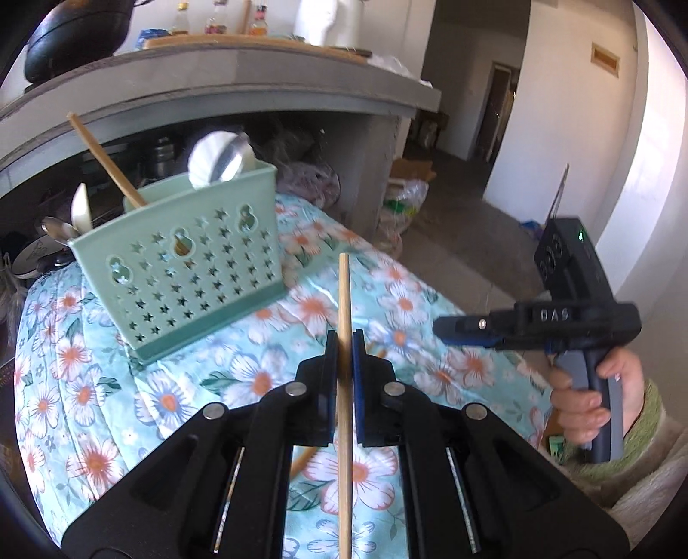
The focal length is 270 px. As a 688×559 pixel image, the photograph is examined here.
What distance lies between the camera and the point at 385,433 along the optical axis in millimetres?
63

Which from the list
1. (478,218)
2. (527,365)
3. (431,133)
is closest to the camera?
(527,365)

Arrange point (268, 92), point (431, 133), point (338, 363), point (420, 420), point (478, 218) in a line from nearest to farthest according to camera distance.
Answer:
point (420, 420), point (338, 363), point (268, 92), point (478, 218), point (431, 133)

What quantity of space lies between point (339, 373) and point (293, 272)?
223mm

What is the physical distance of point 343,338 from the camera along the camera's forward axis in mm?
112

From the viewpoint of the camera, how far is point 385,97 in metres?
0.482

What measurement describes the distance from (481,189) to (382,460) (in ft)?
10.623

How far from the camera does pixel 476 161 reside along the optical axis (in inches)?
161.32

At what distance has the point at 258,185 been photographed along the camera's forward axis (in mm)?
198

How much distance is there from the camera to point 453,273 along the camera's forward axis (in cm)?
126.0

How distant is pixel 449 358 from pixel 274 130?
71.5cm

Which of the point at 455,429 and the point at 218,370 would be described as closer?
the point at 455,429

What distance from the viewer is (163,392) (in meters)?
0.171

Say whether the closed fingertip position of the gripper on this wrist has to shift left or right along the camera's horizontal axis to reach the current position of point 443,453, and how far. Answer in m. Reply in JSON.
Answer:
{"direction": "right", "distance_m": 0.024}

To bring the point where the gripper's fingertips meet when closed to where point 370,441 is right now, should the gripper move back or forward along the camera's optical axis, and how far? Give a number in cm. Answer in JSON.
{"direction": "back", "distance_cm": 6.6}

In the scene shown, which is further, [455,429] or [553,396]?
[553,396]

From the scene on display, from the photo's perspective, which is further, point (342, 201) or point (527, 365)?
point (342, 201)

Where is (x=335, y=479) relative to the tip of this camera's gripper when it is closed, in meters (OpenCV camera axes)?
(-0.007, 0.117, 0.021)

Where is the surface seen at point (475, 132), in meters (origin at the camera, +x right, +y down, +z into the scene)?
(2.242, -2.435, 3.696)

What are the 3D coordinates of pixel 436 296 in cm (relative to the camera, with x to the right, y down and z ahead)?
(12.2, 3.1, 34.2)

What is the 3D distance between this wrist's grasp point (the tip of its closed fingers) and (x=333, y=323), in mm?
143

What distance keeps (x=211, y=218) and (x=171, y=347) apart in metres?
0.129

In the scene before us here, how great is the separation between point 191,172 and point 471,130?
15.831 feet

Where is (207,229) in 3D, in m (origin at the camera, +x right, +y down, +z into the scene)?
(-0.109, -0.035, 0.187)

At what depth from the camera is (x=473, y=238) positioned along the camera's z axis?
163.5cm

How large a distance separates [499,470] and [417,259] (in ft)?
4.284

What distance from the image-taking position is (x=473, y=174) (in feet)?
10.740
